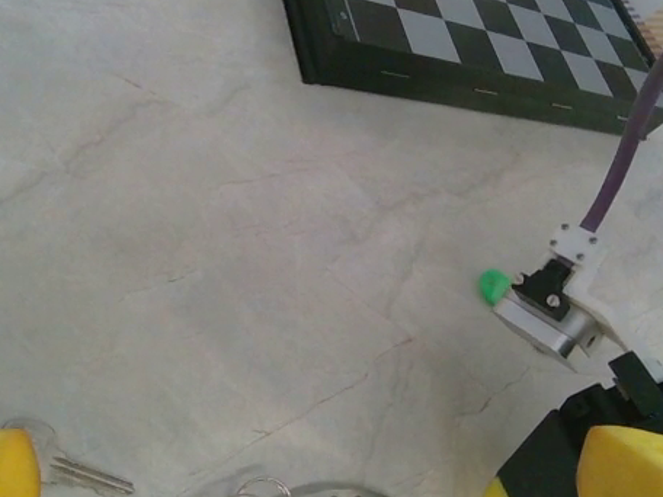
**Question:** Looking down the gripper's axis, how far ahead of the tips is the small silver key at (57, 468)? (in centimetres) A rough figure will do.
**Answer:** 8 centimetres more.

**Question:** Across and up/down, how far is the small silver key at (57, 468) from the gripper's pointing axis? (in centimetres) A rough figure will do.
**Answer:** To center the small silver key at (57, 468) on the tool axis, the gripper moves 9 centimetres to the left and 9 centimetres down.

